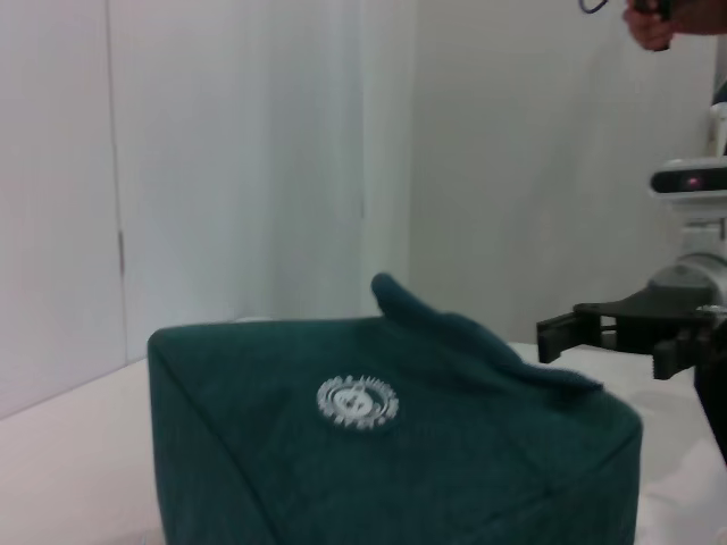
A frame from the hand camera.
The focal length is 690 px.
The point at (725, 147) is it farther from camera than the point at (598, 487)?

Yes.

How much distance separates the camera from the point at (398, 17)? (in inches)

53.9 inches.

Which of the point at (481, 270) and the point at (318, 50) is the camera farther from?

The point at (481, 270).

